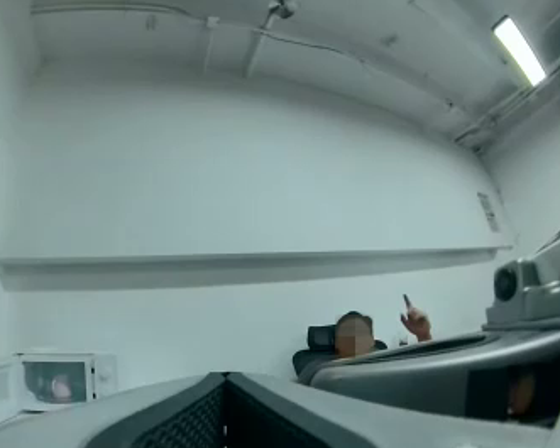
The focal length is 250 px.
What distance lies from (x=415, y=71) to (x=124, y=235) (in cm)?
330.7

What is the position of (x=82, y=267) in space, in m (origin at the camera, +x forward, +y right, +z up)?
(1.121, -1.073, -0.227)

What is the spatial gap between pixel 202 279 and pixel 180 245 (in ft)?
0.854

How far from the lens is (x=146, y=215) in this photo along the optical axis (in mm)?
1252

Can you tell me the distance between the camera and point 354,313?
134.0cm

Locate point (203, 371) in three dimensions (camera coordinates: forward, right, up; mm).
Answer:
(1205, -393, -802)

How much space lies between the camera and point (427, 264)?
233.5 centimetres

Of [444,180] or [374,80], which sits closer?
[374,80]

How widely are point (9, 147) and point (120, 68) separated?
103.7cm

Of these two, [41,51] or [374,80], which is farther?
[374,80]

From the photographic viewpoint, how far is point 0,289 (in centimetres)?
82.6

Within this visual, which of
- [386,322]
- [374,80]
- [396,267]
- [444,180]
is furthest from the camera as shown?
[444,180]

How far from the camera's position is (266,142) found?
1.847 meters

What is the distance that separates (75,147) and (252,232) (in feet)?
3.961

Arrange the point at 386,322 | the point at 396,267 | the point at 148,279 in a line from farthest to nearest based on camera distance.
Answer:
the point at 396,267 → the point at 386,322 → the point at 148,279

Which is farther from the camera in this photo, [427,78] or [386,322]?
[427,78]

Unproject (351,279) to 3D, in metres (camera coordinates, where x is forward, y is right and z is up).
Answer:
(1.863, 0.531, -0.404)

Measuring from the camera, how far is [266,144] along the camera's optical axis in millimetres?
1839

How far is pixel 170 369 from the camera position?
3.716ft

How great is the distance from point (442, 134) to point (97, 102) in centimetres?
413.4

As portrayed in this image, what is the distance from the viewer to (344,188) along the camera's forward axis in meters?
2.001

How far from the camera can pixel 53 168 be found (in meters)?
1.109

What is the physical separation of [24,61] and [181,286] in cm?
193.6
